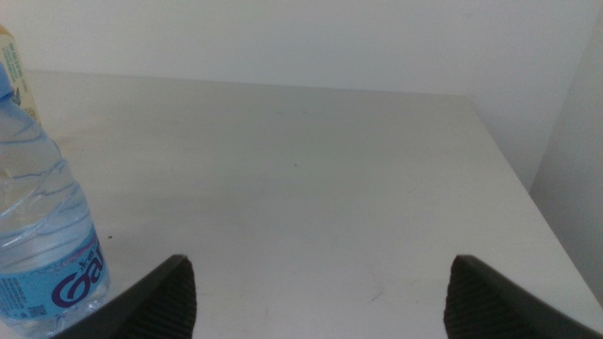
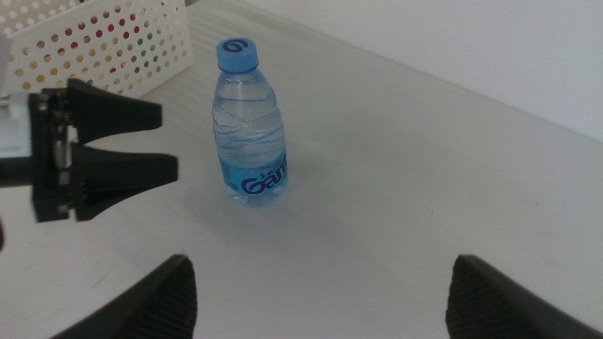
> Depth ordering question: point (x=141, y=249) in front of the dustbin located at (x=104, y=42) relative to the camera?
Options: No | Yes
Yes
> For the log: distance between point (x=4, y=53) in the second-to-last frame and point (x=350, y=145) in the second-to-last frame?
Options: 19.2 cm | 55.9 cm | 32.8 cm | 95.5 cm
32.8 cm
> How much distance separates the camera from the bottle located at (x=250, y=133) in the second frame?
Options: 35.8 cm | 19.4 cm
35.8 cm
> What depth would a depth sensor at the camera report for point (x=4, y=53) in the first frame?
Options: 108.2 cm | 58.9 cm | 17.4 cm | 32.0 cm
32.0 cm
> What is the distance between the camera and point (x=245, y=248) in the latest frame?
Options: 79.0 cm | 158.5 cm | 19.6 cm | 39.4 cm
39.4 cm
